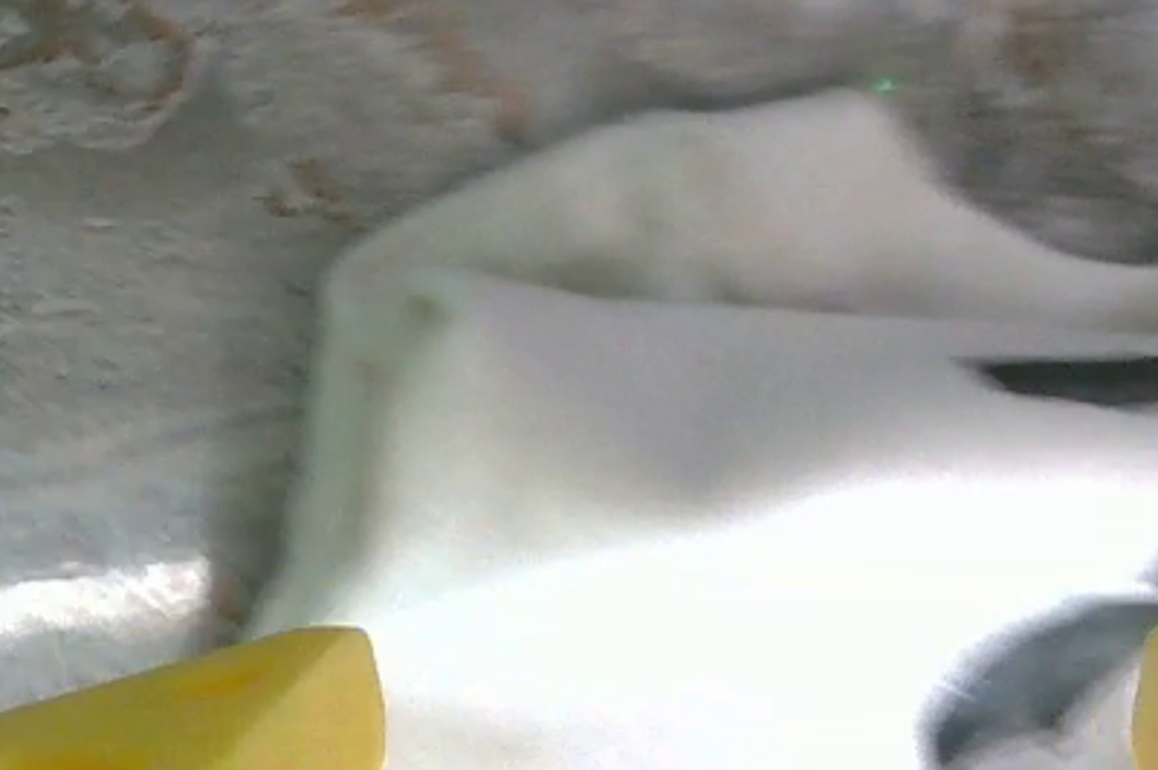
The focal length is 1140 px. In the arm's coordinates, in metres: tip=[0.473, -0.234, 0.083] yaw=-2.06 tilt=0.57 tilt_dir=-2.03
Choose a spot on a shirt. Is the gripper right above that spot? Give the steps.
Shirt: pixel (754, 525)
Where the gripper would land: (550, 451)
Error right in the picture ≈ 0.021 m
Error up in the picture ≈ -0.012 m
Picture right, in the arm's axes = (cos(yaw), sin(yaw)) = (cos(-2.06), sin(-2.06)) = (-0.470, -0.883)
Picture up, in the arm's axes = (-sin(yaw), cos(yaw)) = (0.883, -0.470)
Move = error right * picture right + error up * picture up = 0.021 * (-0.470, -0.883) + (-0.012) * (0.883, -0.470) = (-0.020, -0.013) m
Goal = tip + move = (0.473, -0.234) + (-0.020, -0.013) = (0.453, -0.247) m
Length of the move = sqrt((-0.020)^2 + (-0.013)^2) = 0.024 m
Lined up (within 0.02 m)? 0.024 >= 0.02, so no
